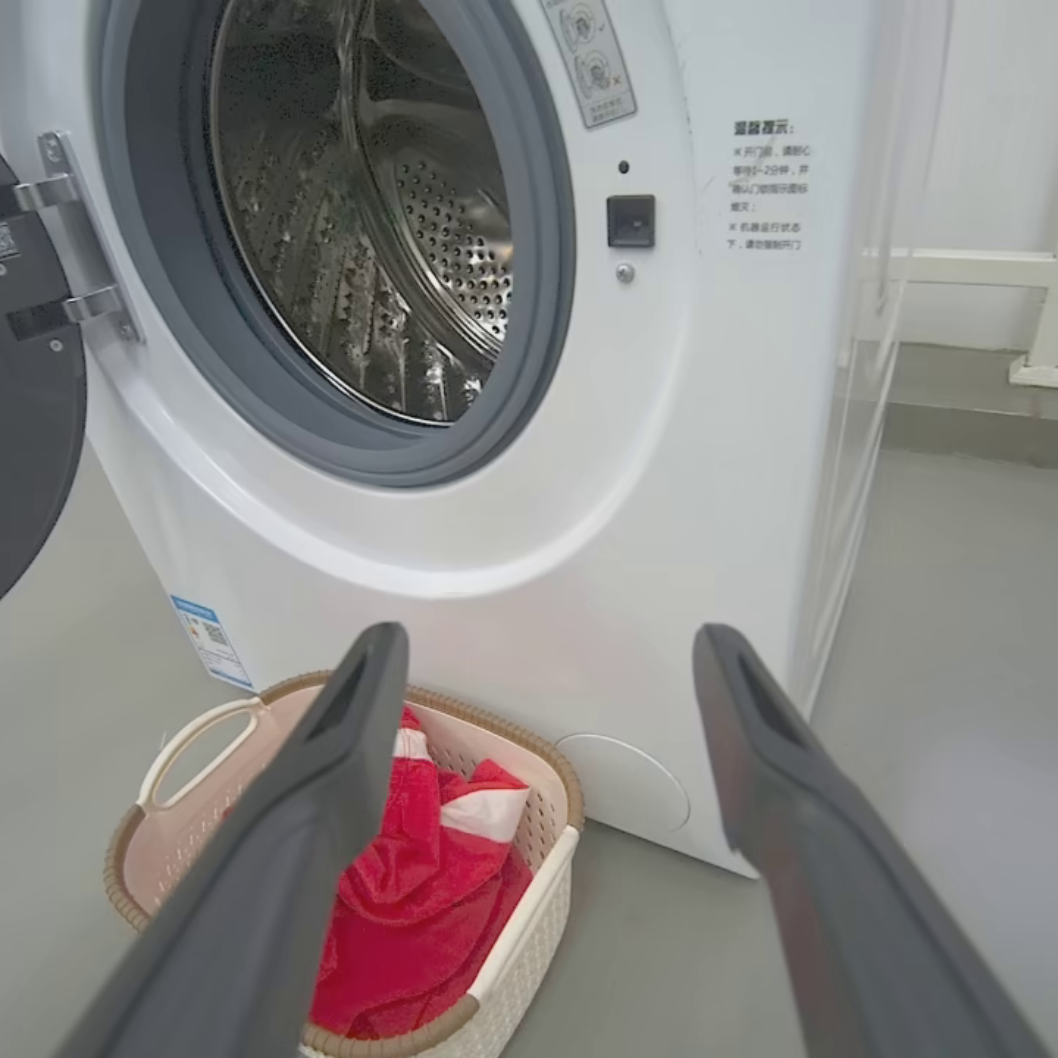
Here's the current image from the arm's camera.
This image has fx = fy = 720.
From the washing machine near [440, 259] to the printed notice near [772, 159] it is 63 centimetres.
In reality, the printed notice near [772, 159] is 3 centimetres wide.
